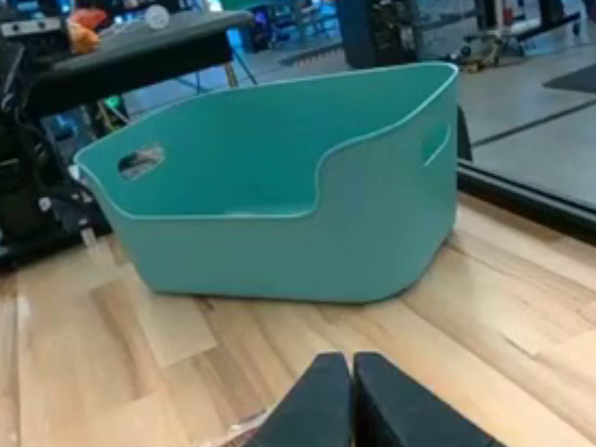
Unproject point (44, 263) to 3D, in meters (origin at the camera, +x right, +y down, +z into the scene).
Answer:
(-0.253, 0.040, 0.695)

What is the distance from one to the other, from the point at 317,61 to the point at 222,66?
390.6 centimetres

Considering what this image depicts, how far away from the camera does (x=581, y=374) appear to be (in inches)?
14.19

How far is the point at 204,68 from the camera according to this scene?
107.3 cm

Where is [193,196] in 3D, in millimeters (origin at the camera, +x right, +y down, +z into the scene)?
(-97, -25, 657)

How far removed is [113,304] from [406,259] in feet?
0.807

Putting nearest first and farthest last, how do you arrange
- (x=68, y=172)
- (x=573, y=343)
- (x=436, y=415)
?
(x=436, y=415) < (x=573, y=343) < (x=68, y=172)

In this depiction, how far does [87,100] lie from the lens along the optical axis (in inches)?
39.89

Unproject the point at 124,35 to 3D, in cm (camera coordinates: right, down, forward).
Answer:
(-27.1, -29.2, 110.6)

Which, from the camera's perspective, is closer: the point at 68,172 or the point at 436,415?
the point at 436,415

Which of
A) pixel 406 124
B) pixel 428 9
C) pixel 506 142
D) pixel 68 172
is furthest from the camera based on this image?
pixel 428 9

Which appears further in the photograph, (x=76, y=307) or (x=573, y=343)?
(x=76, y=307)

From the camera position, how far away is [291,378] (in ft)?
1.358

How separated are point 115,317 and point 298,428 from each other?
491mm

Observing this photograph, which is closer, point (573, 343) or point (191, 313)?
point (573, 343)

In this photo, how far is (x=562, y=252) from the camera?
0.481m

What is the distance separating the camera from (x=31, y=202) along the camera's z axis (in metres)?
0.709

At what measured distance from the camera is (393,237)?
0.457 metres

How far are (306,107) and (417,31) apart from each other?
4.123 m

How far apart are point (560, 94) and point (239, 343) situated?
3376 millimetres

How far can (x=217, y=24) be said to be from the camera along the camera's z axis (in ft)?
3.458

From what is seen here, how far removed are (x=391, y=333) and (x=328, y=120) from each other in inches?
9.35

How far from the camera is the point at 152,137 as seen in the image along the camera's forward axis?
62.4cm
